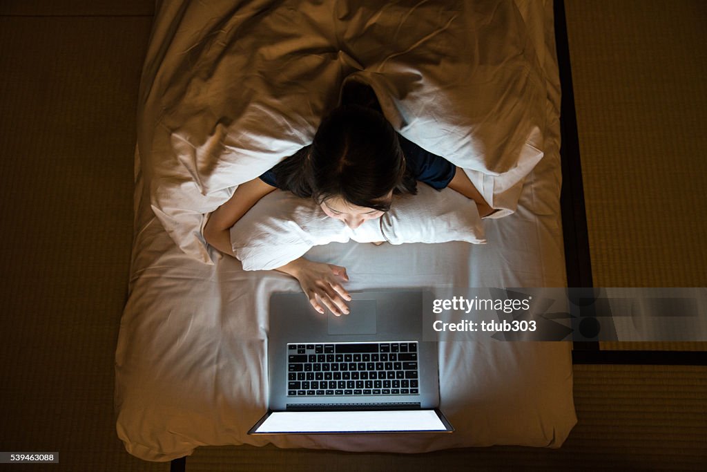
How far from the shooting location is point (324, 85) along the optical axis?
0.84m

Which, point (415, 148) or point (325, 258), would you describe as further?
point (325, 258)

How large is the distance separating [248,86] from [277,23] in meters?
0.17

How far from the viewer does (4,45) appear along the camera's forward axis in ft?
4.69

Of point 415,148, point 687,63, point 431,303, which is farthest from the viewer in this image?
point 687,63

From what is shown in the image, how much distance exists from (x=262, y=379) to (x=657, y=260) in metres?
1.15

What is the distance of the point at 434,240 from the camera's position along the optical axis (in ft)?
3.48

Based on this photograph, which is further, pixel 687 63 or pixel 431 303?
pixel 687 63

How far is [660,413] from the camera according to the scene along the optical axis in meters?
1.14

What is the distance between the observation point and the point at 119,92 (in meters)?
1.40

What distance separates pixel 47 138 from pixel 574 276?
1.69m

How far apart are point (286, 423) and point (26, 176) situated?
1.14m

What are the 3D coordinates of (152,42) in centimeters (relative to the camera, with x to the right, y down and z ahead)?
(-54, -52, 113)

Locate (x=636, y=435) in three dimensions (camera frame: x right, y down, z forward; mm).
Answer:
(756, 532, 1128)

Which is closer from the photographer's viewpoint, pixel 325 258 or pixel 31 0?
pixel 325 258

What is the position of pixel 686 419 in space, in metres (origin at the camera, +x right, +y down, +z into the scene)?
(0.89, 0.49, 1.13)

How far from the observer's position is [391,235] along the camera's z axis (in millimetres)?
1035

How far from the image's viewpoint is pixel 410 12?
86 centimetres

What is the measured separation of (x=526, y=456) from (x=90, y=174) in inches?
60.3

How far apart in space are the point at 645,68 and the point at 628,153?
29cm

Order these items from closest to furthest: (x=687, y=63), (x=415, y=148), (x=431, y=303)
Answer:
(x=415, y=148)
(x=431, y=303)
(x=687, y=63)

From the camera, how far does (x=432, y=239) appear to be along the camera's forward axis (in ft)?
3.47

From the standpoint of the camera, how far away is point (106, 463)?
46.7 inches
